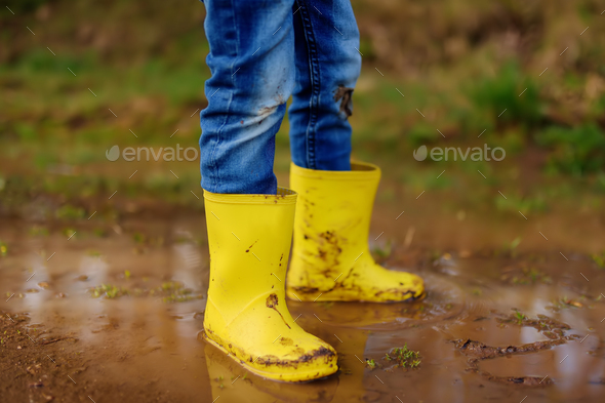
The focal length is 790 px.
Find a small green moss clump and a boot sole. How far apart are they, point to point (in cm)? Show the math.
Small green moss clump: at (404, 357), depth ≈ 92.8 cm
Boot sole: at (272, 374), depth ≈ 88.3 cm
Gap across the image ≈ 15.4 cm
Depth gap = 92.8 - 88.3 = 4.5 cm
Distance = sqrt(gap across the image^2 + depth gap^2) = sqrt(15.4^2 + 4.5^2) = 16.0 cm
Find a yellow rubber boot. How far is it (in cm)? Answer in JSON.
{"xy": [258, 288], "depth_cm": 92.4}
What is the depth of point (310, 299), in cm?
110.0
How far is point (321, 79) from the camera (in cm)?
100.9
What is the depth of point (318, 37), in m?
0.984
